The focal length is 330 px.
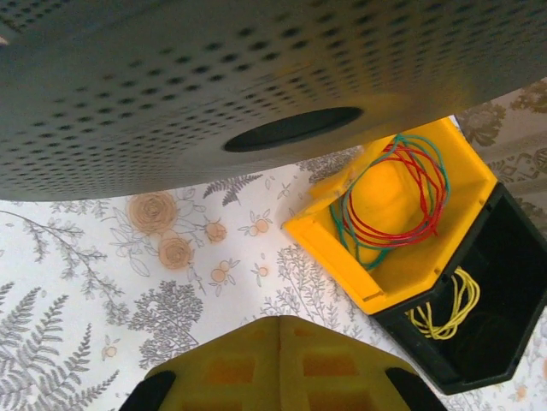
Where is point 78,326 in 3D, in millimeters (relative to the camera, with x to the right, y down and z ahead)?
(-155, 95, 258)

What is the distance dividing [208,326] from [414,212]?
0.253 metres

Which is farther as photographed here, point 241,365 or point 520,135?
point 520,135

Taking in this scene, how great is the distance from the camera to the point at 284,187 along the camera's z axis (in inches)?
13.15

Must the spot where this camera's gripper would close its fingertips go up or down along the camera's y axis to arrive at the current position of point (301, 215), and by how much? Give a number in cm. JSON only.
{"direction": "up", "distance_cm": 2.7}

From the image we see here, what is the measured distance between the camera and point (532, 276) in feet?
1.164

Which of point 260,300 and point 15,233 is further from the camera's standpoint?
point 260,300

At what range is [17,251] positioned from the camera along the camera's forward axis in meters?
0.251

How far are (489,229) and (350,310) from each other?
7.27 inches

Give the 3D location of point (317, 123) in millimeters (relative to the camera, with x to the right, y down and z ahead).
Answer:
(17, -33, 137)

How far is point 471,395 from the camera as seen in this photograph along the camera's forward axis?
0.379 meters

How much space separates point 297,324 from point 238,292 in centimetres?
23.0

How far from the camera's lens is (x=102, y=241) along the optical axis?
27.2 centimetres

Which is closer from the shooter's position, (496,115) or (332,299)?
(332,299)

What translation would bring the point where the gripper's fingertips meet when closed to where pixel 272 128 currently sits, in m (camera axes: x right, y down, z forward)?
(-0.003, -0.066, 0.039)

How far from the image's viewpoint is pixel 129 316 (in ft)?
0.890

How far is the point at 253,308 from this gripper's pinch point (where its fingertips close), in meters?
0.223

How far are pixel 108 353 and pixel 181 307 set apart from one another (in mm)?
64

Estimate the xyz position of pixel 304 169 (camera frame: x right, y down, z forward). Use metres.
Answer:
(0.029, -0.037, 0.344)

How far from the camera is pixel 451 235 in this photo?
0.991ft

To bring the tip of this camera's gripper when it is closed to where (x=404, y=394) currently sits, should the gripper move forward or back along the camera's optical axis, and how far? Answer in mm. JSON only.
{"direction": "back", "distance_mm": 38}

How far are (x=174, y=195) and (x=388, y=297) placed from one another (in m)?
0.211

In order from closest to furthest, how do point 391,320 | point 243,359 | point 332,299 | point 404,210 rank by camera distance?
point 243,359
point 391,320
point 332,299
point 404,210

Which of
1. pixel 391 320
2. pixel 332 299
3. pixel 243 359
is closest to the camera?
pixel 243 359

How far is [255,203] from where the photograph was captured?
0.321 m

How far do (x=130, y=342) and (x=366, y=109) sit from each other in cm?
26.0

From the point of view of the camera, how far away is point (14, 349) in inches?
9.56
